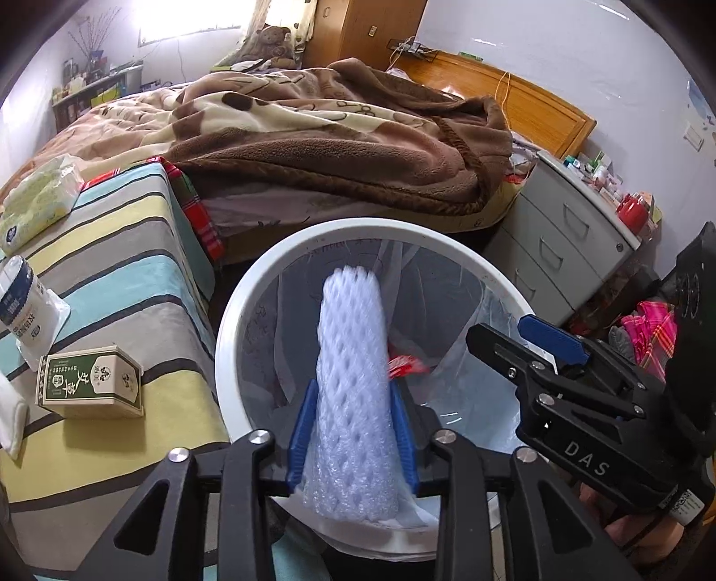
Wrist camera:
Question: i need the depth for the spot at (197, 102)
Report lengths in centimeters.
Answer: 40.7

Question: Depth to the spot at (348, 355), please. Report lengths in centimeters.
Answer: 10.7

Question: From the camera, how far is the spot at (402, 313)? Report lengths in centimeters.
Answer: 29.3

